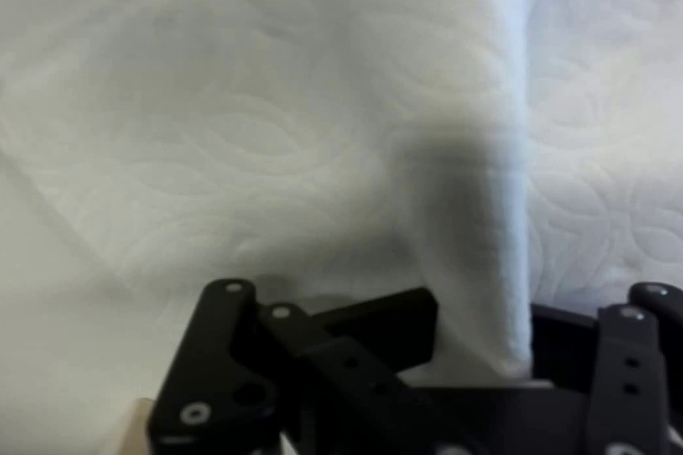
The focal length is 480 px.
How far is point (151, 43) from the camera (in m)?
0.12
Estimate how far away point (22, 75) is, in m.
0.12
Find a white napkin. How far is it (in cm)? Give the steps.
Pixel: (264, 135)
Endpoints: (36, 184), (524, 184)
Apparent size = 524 − 36 = 488 px
True size ≈ 13.1 cm
Depth = focal length × true size ÷ apparent size = 480 × 13.1 ÷ 488 = 12.9 cm
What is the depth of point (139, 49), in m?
0.12
